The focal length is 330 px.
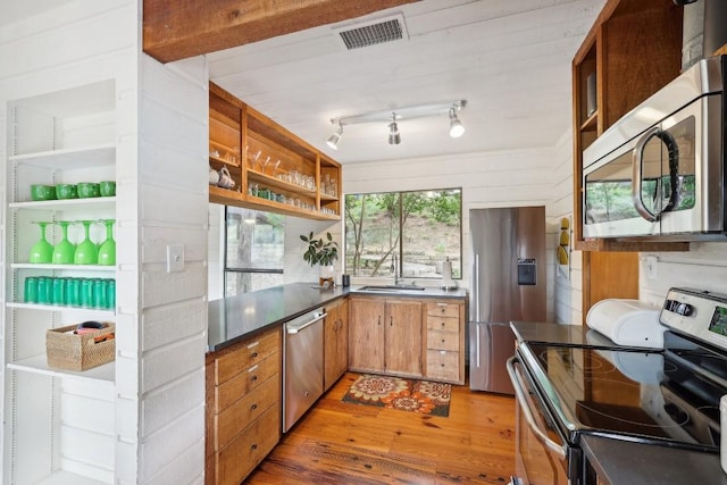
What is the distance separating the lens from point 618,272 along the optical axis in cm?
198

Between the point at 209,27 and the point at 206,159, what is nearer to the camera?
the point at 209,27

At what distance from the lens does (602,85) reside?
1.43 m

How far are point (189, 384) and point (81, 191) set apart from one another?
0.99 metres

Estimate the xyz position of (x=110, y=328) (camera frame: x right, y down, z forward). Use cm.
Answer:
(-118, 40, 156)

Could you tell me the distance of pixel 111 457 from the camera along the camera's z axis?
1.67 metres

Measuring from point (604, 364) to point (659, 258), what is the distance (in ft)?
2.28

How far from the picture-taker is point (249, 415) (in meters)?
1.88

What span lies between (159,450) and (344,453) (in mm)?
1165

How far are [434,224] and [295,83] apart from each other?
2304 mm

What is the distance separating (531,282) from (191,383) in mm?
2660

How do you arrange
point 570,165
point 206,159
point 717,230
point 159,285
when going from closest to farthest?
point 717,230 → point 159,285 → point 206,159 → point 570,165

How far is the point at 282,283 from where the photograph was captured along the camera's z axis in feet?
14.1

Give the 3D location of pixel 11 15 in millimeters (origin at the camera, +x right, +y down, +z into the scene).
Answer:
(-1560, -1008, 1481)

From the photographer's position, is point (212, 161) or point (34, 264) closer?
point (34, 264)

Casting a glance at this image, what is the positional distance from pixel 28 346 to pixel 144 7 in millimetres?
1658

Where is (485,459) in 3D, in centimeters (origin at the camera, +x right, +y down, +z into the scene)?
(76, 136, 209)

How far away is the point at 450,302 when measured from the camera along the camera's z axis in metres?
3.16

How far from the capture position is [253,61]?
1.78 meters

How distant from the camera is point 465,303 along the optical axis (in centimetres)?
318

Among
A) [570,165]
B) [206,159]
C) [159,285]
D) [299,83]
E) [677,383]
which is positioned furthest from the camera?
[570,165]

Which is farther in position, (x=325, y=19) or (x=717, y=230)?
(x=325, y=19)

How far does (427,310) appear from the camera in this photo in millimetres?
3213
